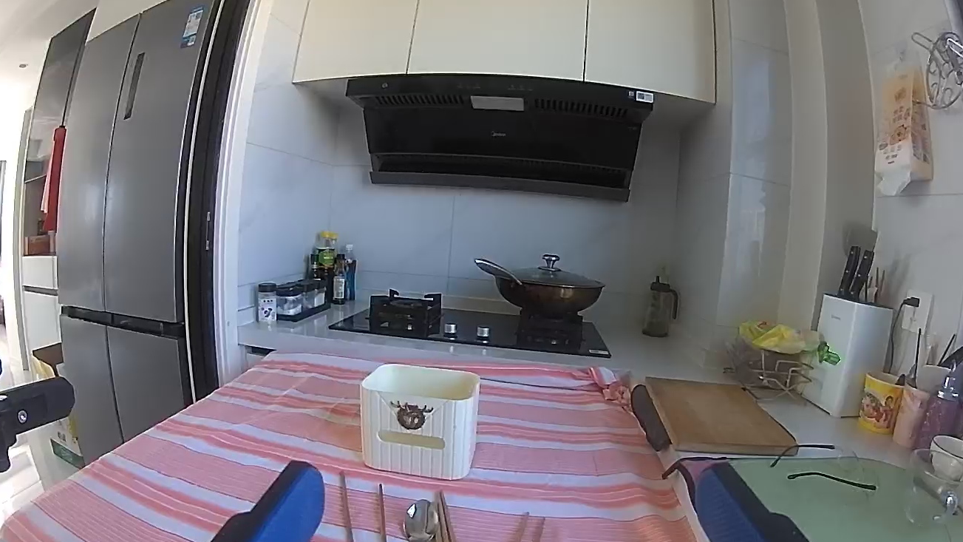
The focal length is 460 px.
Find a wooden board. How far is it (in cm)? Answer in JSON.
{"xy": [719, 419], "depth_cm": 70.1}
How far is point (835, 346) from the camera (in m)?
0.786
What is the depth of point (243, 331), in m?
1.089
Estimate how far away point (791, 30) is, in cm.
86.9
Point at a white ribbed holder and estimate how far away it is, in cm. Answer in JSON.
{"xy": [419, 416], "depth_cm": 59.8}
